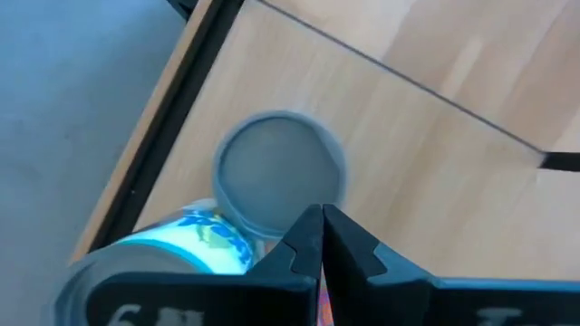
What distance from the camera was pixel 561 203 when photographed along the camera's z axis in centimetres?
21.7

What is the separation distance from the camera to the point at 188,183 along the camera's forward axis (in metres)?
0.176

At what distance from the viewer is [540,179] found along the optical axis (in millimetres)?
216

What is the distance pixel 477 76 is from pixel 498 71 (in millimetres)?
16

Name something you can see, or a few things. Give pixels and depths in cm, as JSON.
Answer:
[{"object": "grey-topped can", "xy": [275, 177], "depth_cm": 14.1}]

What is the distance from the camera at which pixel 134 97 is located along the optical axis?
3.344ft

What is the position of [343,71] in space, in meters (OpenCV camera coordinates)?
(0.030, -0.054, 0.169)

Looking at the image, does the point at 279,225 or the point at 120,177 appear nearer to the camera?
the point at 279,225

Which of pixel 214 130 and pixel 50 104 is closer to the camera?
pixel 214 130

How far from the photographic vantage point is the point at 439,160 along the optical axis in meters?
0.171

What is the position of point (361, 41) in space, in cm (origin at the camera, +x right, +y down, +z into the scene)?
(4.9, -9.1, 21.1)

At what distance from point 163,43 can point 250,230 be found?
1064 mm

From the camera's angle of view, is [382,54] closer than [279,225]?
No

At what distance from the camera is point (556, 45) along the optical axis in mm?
209

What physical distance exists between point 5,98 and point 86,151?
1.106 ft

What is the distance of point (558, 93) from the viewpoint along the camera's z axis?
0.693 ft

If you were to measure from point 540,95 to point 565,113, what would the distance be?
23 millimetres

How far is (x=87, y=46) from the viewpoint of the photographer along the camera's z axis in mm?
1010
